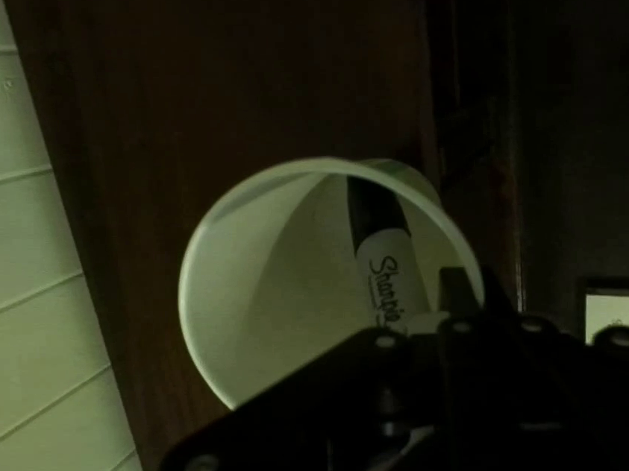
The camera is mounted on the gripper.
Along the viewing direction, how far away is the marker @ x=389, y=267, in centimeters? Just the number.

17.4

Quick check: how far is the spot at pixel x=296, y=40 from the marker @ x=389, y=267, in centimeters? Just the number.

17.1

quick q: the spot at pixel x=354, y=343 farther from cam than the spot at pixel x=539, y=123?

no

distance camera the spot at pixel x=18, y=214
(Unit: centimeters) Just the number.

42.4

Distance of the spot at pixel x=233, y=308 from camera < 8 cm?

no

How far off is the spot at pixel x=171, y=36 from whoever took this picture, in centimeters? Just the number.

33.8

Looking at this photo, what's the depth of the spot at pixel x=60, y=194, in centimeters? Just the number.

43.3

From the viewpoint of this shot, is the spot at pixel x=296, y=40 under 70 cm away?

yes

